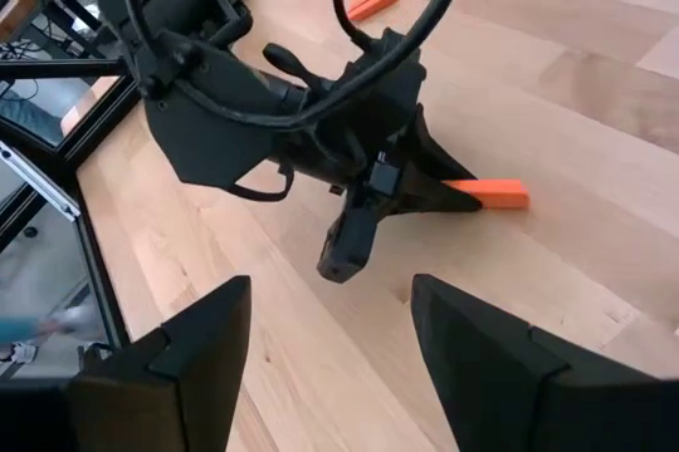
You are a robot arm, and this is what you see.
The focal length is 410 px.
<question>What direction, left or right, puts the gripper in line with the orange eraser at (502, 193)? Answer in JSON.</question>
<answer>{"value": "right"}</answer>
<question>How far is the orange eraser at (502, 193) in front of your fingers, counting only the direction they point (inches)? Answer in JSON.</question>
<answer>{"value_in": 6.9}</answer>
